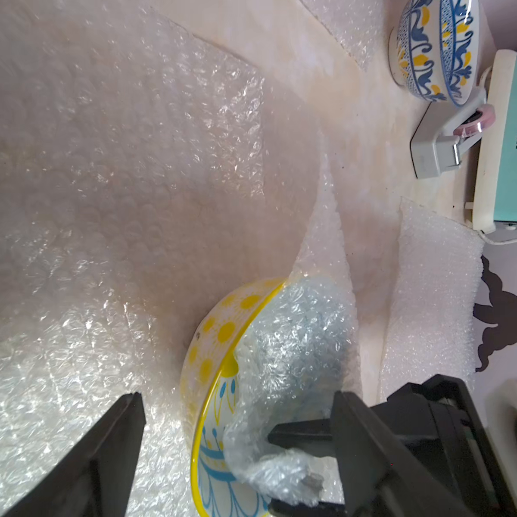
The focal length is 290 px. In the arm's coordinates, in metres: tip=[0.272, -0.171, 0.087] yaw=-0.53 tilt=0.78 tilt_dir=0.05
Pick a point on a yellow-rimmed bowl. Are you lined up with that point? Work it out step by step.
Yellow-rimmed bowl: pixel (220, 331)
Spot straight below the gripper: (146, 346)
Error right in the picture ≈ 0.018 m
Error up in the picture ≈ 0.014 m
Picture right, in the arm's axes = (cos(yaw), sin(yaw)) = (cos(-0.53), sin(-0.53)) = (0.863, -0.506)
Picture up, in the arm's axes = (-sin(yaw), cos(yaw)) = (0.506, 0.863)
Move = error right * picture right + error up * picture up = 0.018 * (0.863, -0.506) + 0.014 * (0.506, 0.863) = (0.023, 0.003) m
Goal = tip + move = (0.272, -0.171) + (0.023, 0.003) = (0.295, -0.168) m
Length of the move = sqrt(0.023^2 + 0.003^2) = 0.023 m
Lined up (within 0.02 m)? 0.023 >= 0.02, so no
